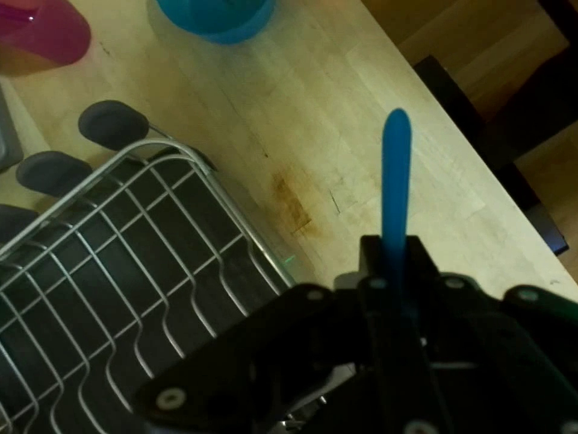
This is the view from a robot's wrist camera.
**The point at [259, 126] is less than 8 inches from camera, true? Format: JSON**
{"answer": false}

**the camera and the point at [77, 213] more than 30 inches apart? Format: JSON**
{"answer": false}

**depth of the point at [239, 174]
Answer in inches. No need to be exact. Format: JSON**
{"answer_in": 17}

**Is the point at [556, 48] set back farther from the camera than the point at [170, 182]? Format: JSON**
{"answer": true}

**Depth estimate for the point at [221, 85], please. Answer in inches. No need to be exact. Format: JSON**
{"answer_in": 18}

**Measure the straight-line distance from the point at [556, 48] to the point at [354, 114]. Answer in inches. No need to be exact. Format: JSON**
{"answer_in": 45}

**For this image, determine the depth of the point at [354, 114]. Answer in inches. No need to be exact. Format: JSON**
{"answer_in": 17}

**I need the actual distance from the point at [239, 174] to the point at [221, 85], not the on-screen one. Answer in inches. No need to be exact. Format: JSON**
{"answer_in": 4}

